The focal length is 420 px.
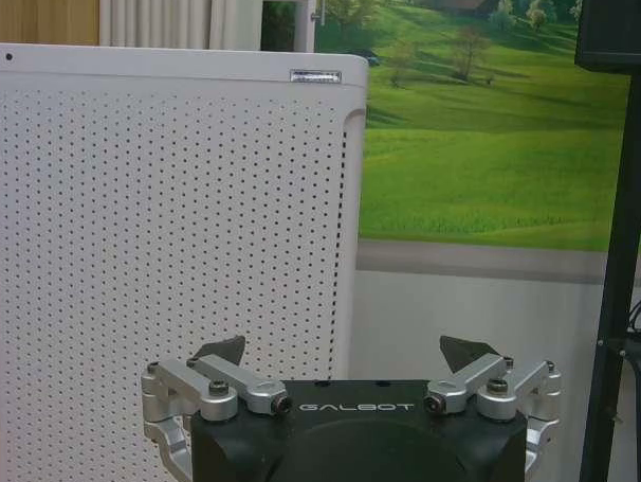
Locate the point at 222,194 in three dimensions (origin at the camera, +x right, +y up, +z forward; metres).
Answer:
(-0.139, 0.066, 0.594)

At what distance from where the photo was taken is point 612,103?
1030 mm

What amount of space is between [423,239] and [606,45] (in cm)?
55.0

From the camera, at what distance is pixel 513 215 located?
107.2 centimetres

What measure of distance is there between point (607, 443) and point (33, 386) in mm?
1183

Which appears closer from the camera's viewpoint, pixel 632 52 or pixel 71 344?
pixel 71 344

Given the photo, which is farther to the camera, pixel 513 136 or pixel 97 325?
pixel 513 136

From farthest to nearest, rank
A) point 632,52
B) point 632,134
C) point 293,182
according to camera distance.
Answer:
point 632,134
point 632,52
point 293,182

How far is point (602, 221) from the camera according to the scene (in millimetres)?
1054

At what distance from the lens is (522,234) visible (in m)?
1.074

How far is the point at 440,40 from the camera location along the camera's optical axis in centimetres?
105.4

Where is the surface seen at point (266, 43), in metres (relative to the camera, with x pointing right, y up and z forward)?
(-0.141, 0.507, 1.082)

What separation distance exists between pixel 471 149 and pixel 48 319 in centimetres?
97.6

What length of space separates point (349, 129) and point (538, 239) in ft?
2.400

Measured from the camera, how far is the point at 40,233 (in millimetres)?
618

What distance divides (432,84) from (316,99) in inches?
23.73

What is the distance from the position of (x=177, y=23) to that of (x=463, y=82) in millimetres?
700

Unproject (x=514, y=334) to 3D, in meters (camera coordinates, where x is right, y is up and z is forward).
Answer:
(0.513, -0.247, 1.095)

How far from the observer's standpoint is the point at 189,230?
0.601 m

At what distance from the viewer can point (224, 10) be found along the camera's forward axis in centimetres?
94.3

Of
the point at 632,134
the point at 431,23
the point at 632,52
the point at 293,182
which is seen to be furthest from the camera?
the point at 431,23

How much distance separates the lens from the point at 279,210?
0.590 meters

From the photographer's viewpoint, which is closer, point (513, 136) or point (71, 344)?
point (71, 344)
